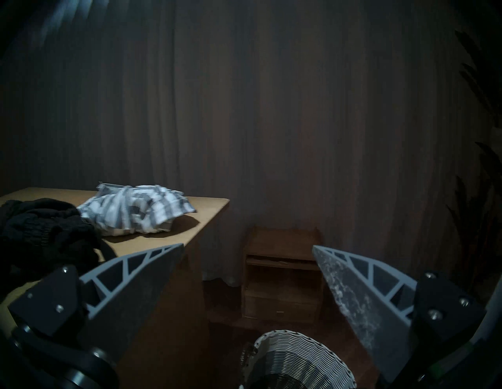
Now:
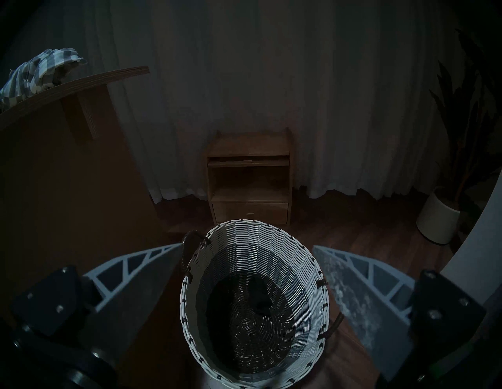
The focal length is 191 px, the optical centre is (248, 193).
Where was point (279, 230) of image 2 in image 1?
[320, 344]
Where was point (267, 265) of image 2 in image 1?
[302, 371]
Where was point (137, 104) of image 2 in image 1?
[188, 195]
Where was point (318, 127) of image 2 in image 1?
[347, 234]
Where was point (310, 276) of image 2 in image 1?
[344, 384]
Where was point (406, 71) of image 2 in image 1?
[426, 187]
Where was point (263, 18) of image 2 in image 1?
[306, 141]
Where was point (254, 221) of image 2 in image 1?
[296, 333]
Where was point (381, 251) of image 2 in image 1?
hidden
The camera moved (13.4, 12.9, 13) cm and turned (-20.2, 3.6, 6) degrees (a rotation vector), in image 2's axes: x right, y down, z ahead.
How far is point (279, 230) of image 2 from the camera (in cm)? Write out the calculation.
In image 1: (320, 344)
Lens distortion: too large to triangulate
Depth ≈ 52.2 cm
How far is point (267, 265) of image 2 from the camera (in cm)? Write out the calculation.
In image 1: (302, 371)
Lens distortion: too large to triangulate
Depth ≈ 60.3 cm
